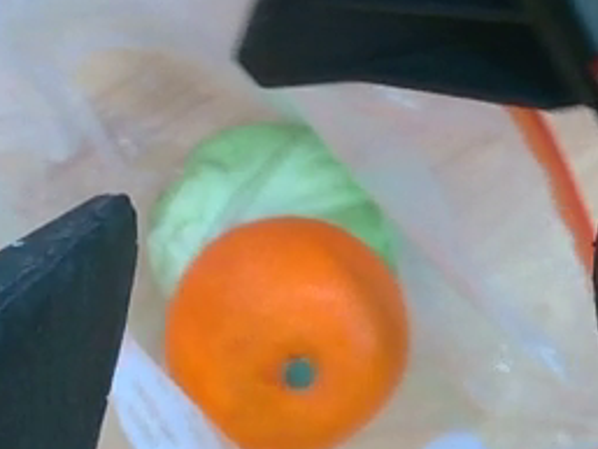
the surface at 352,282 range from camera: 28 cm.
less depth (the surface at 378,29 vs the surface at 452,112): The surface at 378,29.
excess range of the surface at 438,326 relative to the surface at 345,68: 23 cm.
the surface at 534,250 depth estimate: 43 cm.
